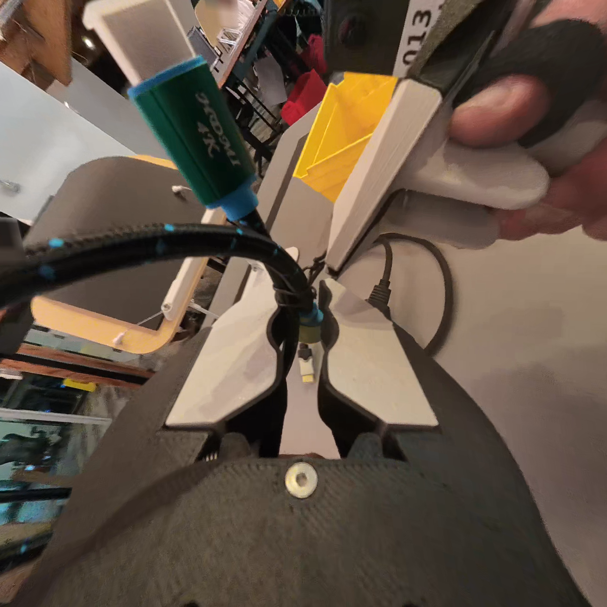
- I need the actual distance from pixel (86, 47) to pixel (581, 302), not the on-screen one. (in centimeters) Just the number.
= 780.7
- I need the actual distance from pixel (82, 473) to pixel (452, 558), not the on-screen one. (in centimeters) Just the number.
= 7.2
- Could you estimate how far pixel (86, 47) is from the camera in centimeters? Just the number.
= 472.2
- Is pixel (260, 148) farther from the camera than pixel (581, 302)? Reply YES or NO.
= YES
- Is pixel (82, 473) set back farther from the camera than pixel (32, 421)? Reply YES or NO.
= NO
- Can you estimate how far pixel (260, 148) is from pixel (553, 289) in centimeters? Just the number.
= 281.8
